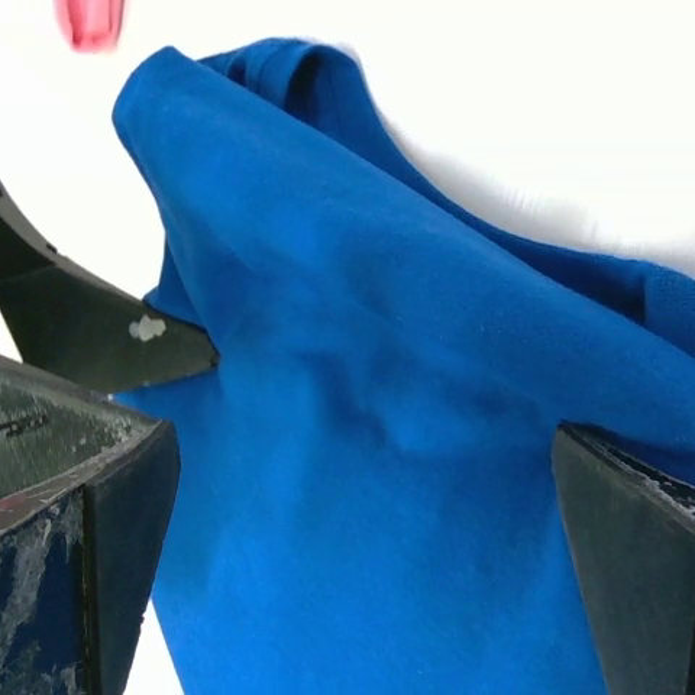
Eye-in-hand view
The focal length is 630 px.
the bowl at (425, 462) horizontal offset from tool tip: bowl not found
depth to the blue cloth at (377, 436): 7.0 inches
